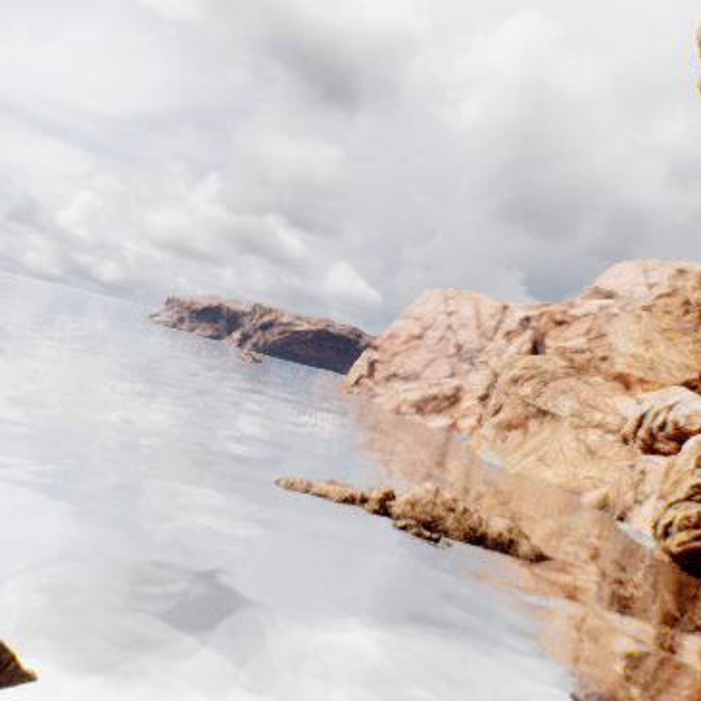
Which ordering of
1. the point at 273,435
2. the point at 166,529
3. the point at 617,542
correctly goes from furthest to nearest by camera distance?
the point at 273,435 → the point at 617,542 → the point at 166,529

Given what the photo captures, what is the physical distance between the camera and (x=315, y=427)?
7050 cm

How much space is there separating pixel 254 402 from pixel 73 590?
5749 cm

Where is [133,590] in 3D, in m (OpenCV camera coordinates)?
(-7.83, 8.52, 21.48)

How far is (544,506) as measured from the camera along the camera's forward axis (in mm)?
59590

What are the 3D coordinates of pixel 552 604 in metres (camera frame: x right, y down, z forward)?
(9.75, 12.62, 33.16)

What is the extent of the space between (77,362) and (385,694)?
63671mm

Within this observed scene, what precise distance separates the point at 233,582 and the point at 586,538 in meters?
34.7

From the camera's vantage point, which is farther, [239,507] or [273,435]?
[273,435]

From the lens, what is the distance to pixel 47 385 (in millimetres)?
53331

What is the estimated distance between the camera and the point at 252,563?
27.0 m

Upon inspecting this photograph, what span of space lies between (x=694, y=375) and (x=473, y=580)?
5063cm

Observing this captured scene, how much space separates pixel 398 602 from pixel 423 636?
2794mm

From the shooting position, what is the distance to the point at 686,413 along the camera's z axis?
219ft

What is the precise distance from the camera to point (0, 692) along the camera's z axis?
14577mm

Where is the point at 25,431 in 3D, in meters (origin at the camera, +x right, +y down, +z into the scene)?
(-20.77, 5.15, 37.01)

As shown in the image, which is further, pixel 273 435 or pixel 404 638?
pixel 273 435

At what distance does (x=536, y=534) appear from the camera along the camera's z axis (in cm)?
4728

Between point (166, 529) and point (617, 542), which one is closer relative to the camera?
point (166, 529)

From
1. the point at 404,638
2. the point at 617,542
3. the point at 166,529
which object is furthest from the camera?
the point at 617,542

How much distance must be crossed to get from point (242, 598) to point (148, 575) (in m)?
3.67

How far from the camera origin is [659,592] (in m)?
40.9

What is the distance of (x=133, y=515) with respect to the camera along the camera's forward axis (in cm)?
2835
